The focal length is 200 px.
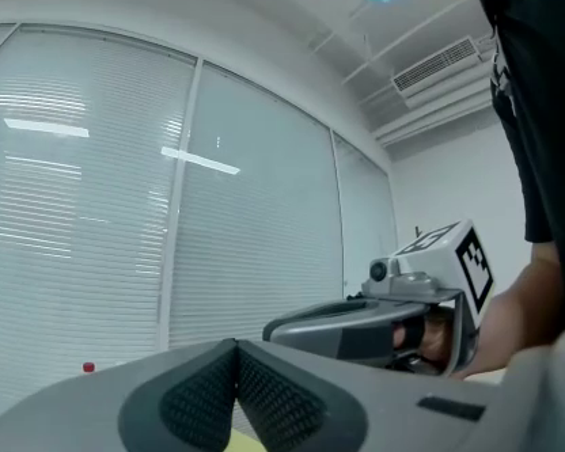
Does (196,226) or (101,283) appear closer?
(101,283)

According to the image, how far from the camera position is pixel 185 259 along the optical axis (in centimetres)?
73.1

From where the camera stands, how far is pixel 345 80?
1969mm

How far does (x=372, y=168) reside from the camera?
6.831 ft

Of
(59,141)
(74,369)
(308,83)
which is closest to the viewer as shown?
(74,369)

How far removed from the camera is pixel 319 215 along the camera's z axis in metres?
1.328

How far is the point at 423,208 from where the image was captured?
215.3 centimetres

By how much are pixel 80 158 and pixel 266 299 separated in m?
1.013

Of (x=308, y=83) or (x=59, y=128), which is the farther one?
(x=308, y=83)

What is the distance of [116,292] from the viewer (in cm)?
53.8

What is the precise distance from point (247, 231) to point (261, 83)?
1014 mm

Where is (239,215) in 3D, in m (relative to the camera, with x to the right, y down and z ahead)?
(-0.197, -0.052, 0.937)

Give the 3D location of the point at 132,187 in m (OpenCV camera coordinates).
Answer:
(-0.563, -0.157, 0.643)

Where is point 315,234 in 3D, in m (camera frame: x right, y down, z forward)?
(0.203, 0.049, 1.265)

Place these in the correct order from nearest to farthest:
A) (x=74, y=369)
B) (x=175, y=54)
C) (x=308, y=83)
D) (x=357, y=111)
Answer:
(x=74, y=369) → (x=175, y=54) → (x=308, y=83) → (x=357, y=111)

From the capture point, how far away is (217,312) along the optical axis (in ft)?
2.540

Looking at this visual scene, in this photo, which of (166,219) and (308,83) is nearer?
(166,219)

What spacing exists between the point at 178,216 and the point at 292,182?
27.72 inches

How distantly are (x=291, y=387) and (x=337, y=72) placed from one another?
2.926 metres

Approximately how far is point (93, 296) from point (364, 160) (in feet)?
7.419

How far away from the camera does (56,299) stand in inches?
15.43

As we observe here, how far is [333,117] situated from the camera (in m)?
1.763

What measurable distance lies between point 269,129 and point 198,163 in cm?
54.8
